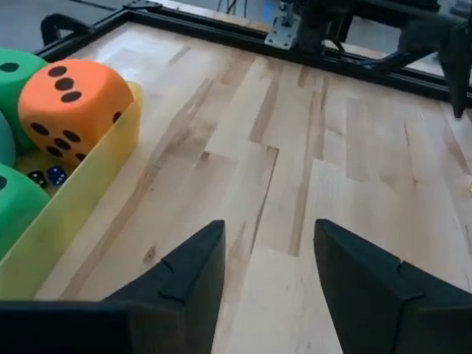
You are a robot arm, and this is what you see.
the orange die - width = 87 mm
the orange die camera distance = 291 mm
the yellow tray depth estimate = 208 mm
